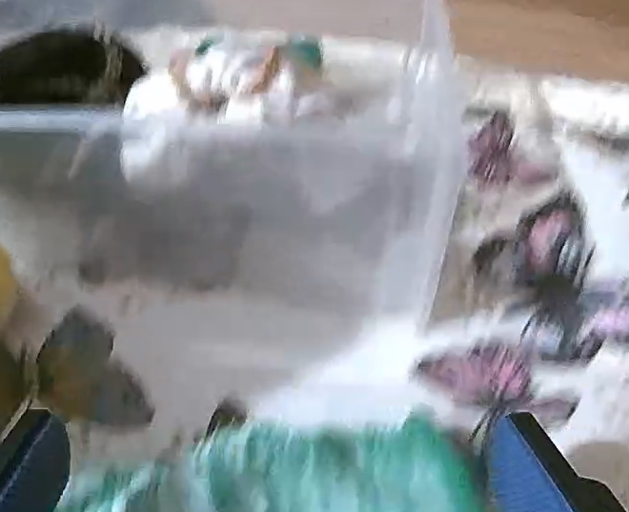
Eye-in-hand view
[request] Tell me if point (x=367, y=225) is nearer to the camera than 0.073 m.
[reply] No.
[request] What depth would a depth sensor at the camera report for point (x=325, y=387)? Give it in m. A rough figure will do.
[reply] 0.18
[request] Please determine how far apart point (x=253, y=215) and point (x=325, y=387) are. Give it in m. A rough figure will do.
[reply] 0.06
